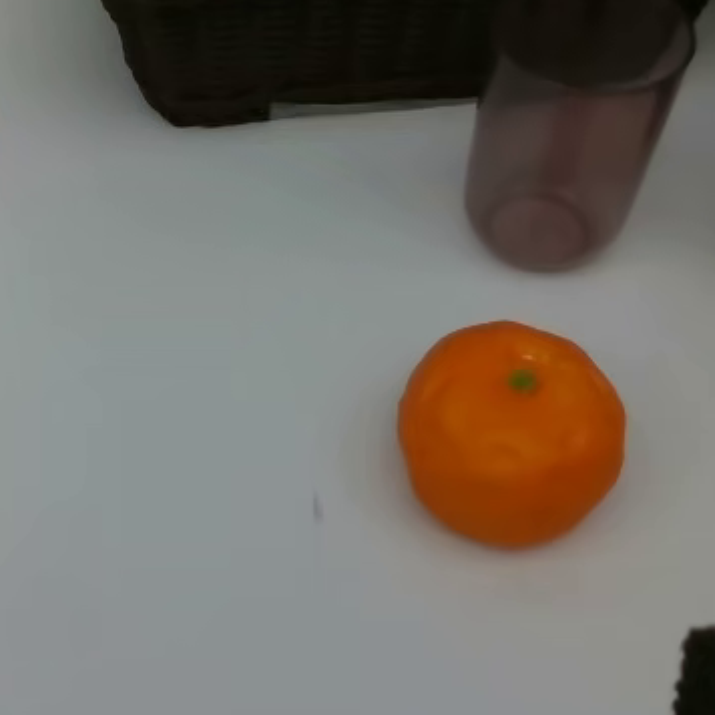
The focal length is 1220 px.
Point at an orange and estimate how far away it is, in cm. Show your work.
Location: (513, 432)
Edges: (428, 353), (587, 512)
Size in the image = √((587 - 428)² + (512 - 353)²) = 225 px
True size ≈ 7.4 cm
Depth = focal length · true size / size in the image = 1220 · 7.4 / 225 = 40.1 cm
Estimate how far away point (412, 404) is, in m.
0.415
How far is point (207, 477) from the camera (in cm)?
44.4
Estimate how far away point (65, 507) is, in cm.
43.7
